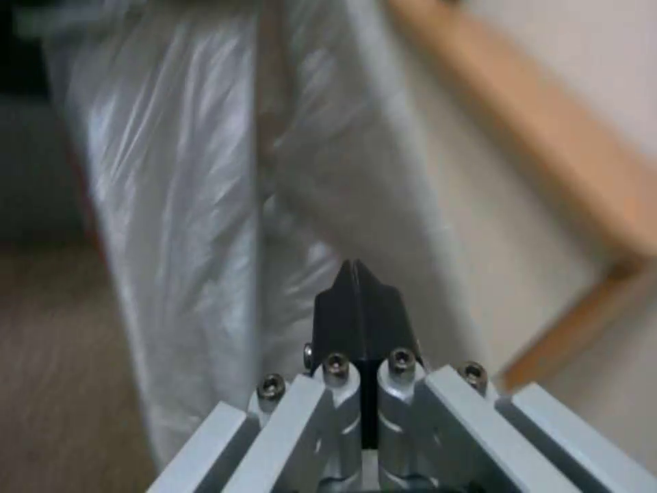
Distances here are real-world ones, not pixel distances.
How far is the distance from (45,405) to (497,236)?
583 millimetres

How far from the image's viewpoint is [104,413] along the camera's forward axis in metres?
0.467

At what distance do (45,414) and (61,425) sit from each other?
0.94 inches

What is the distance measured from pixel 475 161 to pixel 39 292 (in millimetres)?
631

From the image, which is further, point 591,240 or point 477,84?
point 477,84

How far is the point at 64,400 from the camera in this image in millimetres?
458

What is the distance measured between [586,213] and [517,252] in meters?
0.055

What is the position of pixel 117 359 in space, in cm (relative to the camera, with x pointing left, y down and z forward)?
(32.5, 12.9, 50.7)

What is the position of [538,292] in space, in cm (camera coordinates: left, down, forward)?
(-17.3, 2.7, 27.2)

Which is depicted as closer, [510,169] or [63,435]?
[510,169]

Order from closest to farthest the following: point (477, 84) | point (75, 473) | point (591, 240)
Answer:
1. point (591, 240)
2. point (477, 84)
3. point (75, 473)

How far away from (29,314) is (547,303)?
26.30 inches

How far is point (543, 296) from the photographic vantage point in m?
0.269

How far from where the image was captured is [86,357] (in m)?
0.494

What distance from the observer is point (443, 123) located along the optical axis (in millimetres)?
330

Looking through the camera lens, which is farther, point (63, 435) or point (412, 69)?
point (63, 435)

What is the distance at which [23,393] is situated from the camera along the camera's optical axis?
447 mm

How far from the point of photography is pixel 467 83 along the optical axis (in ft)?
0.957

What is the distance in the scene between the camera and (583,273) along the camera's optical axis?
0.250m

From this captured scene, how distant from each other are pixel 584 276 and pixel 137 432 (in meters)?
0.547

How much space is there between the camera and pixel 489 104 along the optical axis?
0.281m

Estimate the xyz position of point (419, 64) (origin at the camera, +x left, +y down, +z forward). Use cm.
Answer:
(-9.5, -14.5, 34.7)

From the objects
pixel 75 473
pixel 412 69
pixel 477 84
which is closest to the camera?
pixel 477 84
